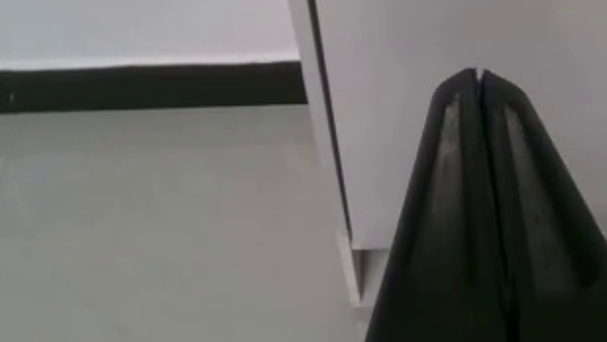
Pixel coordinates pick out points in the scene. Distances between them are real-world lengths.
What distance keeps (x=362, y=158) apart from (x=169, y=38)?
0.30 metres

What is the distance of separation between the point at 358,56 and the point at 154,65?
36.5cm

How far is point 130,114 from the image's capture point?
0.65m

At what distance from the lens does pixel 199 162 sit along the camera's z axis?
617 millimetres

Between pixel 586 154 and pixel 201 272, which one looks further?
pixel 201 272

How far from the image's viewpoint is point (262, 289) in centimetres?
55.6

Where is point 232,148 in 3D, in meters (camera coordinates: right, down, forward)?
(-0.064, -0.022, 0.619)

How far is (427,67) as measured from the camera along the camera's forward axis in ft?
0.93

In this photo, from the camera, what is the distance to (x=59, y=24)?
1.901ft

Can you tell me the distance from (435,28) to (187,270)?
372mm

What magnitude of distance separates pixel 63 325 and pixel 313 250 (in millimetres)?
205

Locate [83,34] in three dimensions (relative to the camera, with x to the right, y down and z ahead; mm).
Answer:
(-187, -119, 587)

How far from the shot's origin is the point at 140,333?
55.4cm

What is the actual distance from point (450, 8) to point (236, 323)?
0.36 meters

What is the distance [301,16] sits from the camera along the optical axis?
0.26 meters

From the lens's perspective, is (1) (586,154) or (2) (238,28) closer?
(1) (586,154)

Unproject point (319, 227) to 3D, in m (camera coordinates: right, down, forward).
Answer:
(0.014, 0.048, 0.573)

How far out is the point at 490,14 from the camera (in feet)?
0.83

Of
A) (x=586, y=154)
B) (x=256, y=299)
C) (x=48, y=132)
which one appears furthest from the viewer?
(x=48, y=132)

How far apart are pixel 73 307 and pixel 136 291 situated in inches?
1.96

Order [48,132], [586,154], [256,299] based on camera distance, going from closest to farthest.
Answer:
[586,154] < [256,299] < [48,132]

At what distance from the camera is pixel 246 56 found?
0.59 metres
